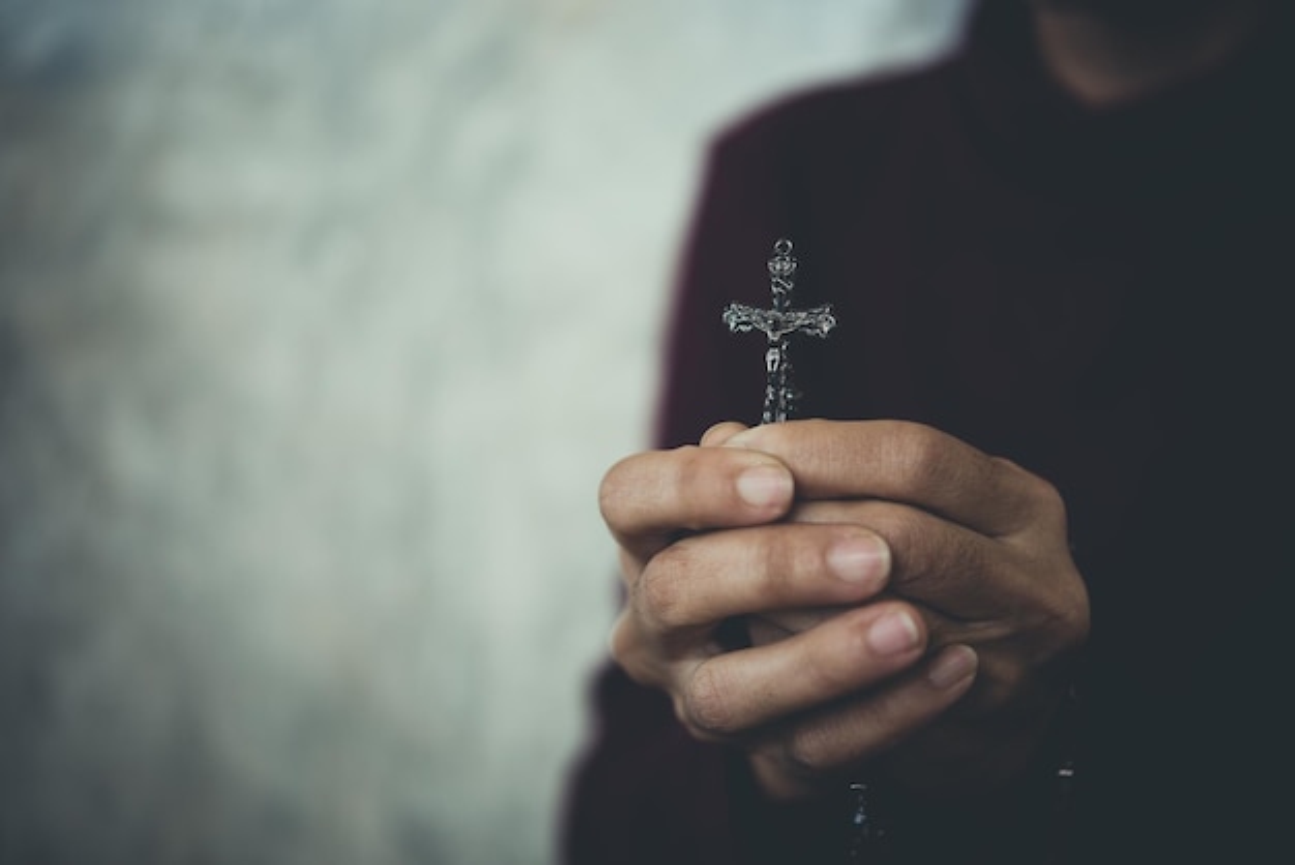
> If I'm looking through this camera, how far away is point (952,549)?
0.274 meters.
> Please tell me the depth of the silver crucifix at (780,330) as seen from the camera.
0.299 meters.
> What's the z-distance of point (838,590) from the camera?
0.264 meters.
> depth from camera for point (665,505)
0.274 meters.
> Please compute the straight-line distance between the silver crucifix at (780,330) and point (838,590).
0.063 meters.
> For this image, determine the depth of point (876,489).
0.271 meters.
